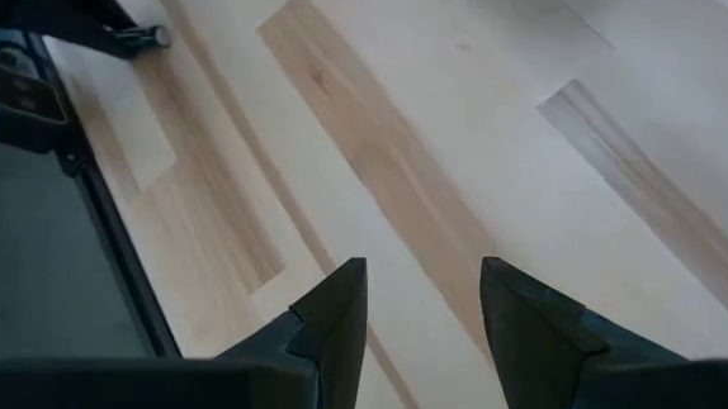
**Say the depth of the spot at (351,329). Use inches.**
3 inches.

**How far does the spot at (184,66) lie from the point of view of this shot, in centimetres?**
28 centimetres.

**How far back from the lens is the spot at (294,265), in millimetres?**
222 millimetres.

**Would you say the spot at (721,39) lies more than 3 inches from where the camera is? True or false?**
True.

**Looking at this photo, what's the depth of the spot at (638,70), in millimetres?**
179 millimetres.

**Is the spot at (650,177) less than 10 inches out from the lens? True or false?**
True.

